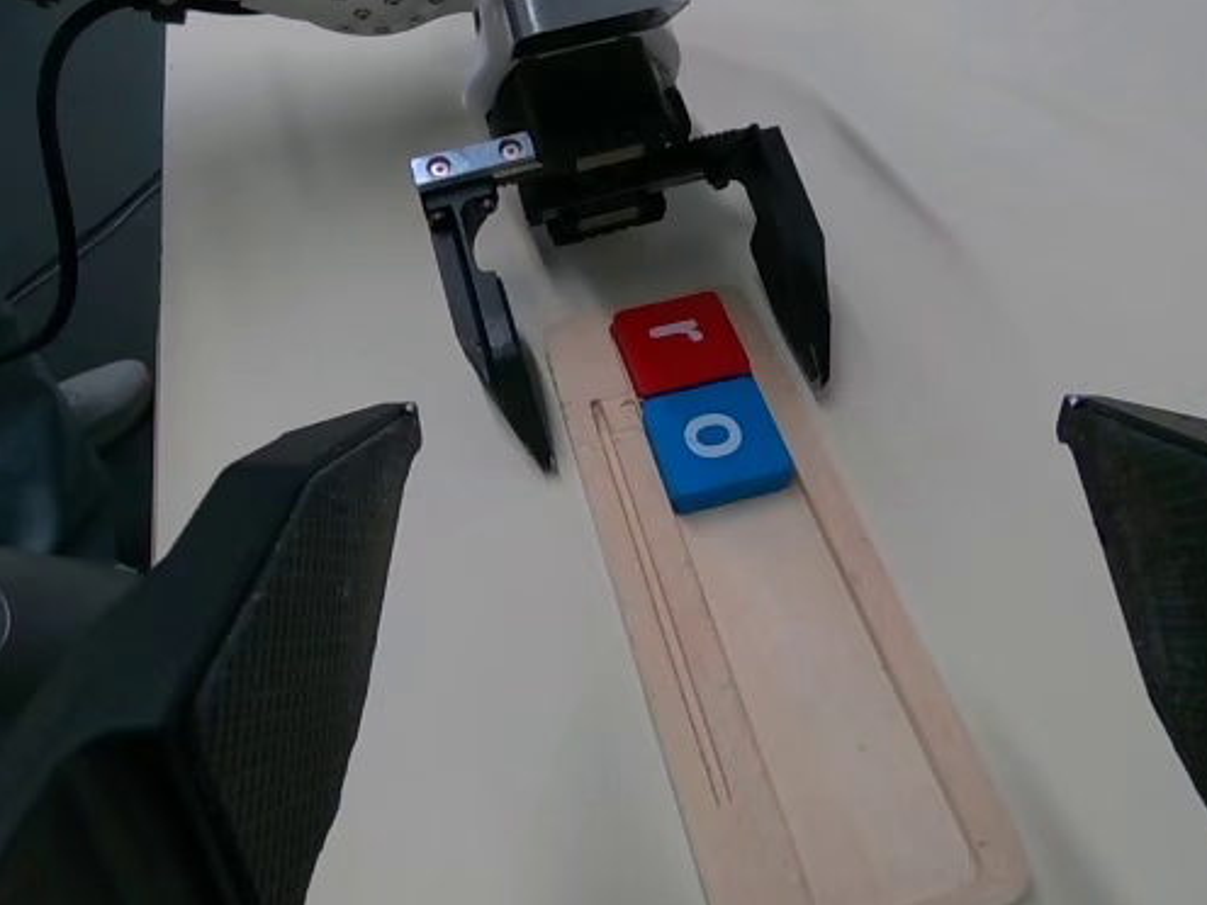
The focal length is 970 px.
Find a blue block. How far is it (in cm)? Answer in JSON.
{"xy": [716, 441], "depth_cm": 24.5}
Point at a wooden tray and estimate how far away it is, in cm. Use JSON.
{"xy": [840, 806], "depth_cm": 19.8}
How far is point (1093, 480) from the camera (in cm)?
9.9
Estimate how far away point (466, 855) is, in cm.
19.3
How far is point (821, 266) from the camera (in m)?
0.27
